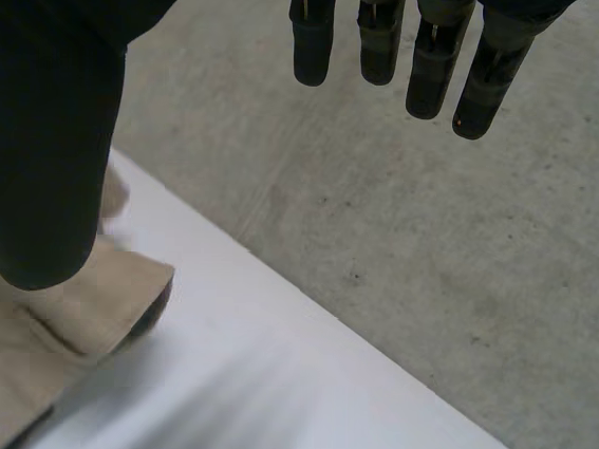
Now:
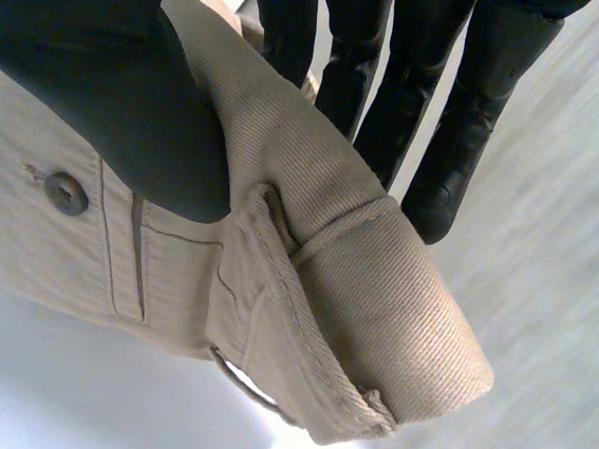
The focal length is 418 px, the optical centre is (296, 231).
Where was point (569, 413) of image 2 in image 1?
[467, 223]
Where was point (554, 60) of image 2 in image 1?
out of view
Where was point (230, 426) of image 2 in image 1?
[196, 294]
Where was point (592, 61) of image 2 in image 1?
out of view
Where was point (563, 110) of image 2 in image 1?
out of view
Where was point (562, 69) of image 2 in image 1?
out of view
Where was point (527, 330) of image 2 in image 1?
[429, 165]
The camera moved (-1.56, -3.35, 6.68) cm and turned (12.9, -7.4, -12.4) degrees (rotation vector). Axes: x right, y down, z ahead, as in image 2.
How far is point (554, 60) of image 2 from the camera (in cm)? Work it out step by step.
Match in image 1: out of view, so can't triangulate
Estimated depth ~ 57.0 cm
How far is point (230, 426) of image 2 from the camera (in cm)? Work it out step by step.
Match in image 1: (196, 294)
Lens distortion: small
With the camera's turn undone = (196, 294) rotated by (-12.9, 7.4, 12.4) degrees = (226, 373)
Disparity in y = 373 - 426 = -53 px
Pixels from centre = 373 - 231 = 142 px
Depth = (focal length * move down - pixels from centre * move ahead) / disparity = (418 * (-3.35) - 142 * 6.68) / (-53) = (-1400.3 - 948.56) / (-53) = -2348.86 / (-53) = 44.3 cm
